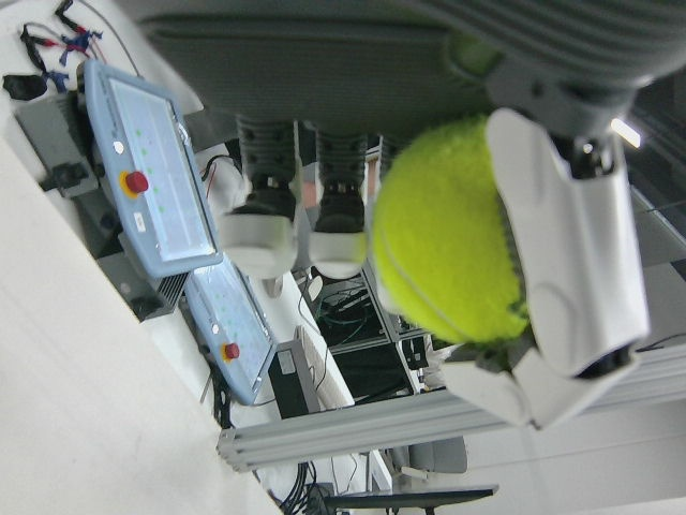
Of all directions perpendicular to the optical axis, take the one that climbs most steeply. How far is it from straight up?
~12 degrees.
